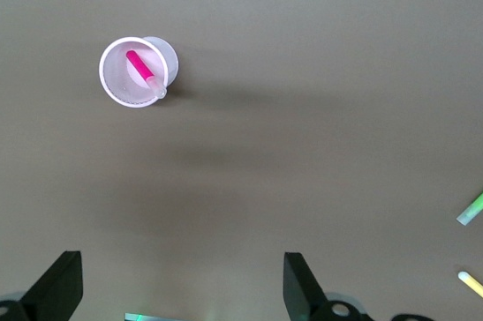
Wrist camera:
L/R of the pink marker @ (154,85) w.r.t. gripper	Left
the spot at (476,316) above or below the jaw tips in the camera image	Below
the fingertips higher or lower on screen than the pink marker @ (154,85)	Lower
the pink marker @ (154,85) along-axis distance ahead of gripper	11 inches
